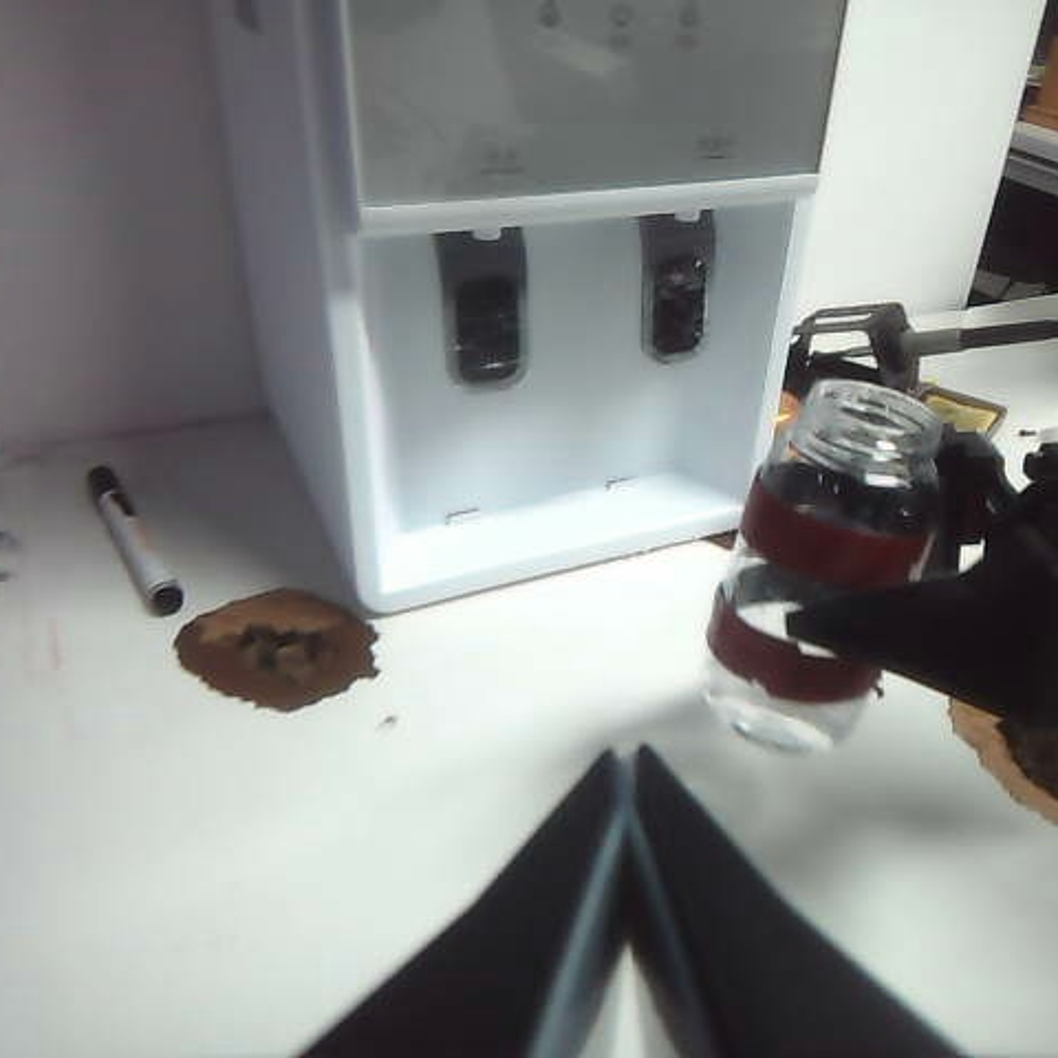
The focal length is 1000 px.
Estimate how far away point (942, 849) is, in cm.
43.8
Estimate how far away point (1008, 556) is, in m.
0.310
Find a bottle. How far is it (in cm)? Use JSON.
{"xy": [840, 505], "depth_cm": 31.8}
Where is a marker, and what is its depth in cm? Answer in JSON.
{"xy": [159, 589], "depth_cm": 54.1}
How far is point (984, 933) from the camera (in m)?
0.406
